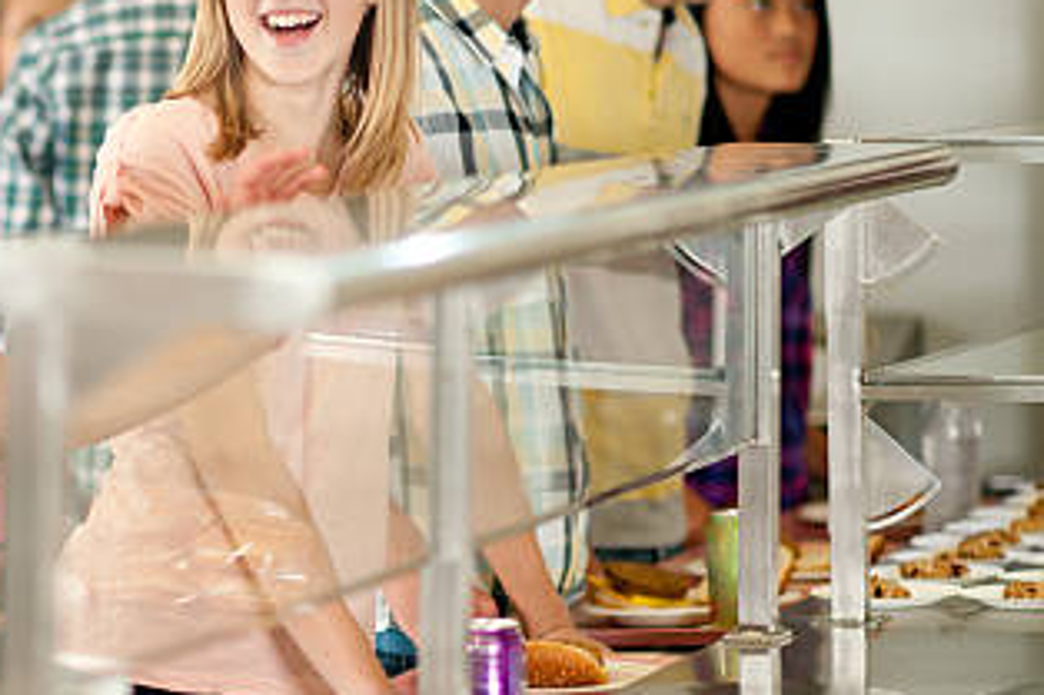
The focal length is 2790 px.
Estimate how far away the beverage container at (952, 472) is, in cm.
453.1
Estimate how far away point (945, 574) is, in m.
3.689
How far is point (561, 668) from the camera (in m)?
3.010
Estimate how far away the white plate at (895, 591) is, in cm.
350.5
